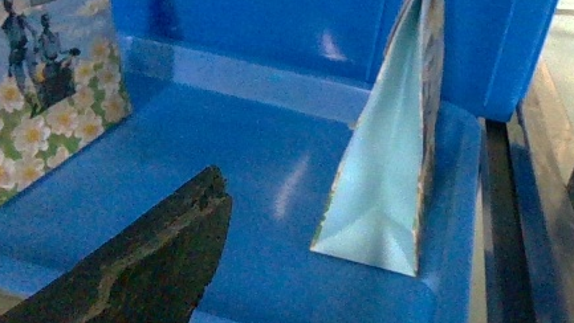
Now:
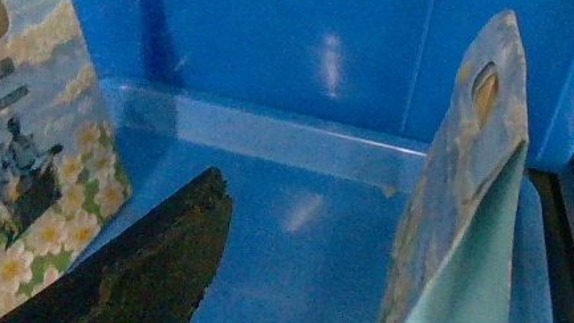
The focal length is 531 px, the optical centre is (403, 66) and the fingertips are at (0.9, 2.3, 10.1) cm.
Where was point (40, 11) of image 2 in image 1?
out of view
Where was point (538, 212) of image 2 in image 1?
[478, 136]
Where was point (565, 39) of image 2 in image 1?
out of view
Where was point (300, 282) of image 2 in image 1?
[276, 191]
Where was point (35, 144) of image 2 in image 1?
[59, 42]
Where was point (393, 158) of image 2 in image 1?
[358, 98]
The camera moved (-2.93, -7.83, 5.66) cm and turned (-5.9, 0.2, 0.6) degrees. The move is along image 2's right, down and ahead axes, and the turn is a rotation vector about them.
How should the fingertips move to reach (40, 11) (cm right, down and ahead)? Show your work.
In image 1: out of view, so can't triangulate
Depth ≈ 23.6 cm
Right of the camera ≈ -16.3 cm
Down from the camera ≈ -2.5 cm
From the fingertips = (right, down, depth) − fingertips = (-16.3, -2.5, 23.6) − (0.9, 2.3, 10.1) = (-17.2, -4.8, 13.5) cm
If I closed now, would that point be between the fingertips? no
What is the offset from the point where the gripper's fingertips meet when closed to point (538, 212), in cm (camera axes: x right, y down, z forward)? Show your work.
In image 1: (478, 136)
Lens distortion: small
Without the rotation = (478, 136) rotated by (5.9, -0.2, -0.6) degrees = (476, 80)
Disparity in y = 80 − 212 = -132 px
Pixels from centre = 80 − 66 = 14 px
Depth = (focal length × move down − pixels from centre × move ahead) ÷ disparity = (531 × (-7.83) − 14 × 5.66) ÷ (-132) = (-4157.73 − 79.24) ÷ (-132) = -4236.97 ÷ (-132) = 32.1 cm
Right of the camera = (x − centre x) × depth ÷ focal length = (538 − 403) × 32.1 ÷ 531 = 8.2 cm
Down from the camera = (y − centre y) × depth ÷ focal length = (212 − 66) × 32.1 ÷ 531 = 8.8 cm
From the fingertips = (right, down, depth) − fingertips = (8.2, 8.8, 32.1) − (0.9, 2.3, 10.1) = (7.3, 6.5, 22.0) cm
If I closed now, would that point be between the fingertips? no
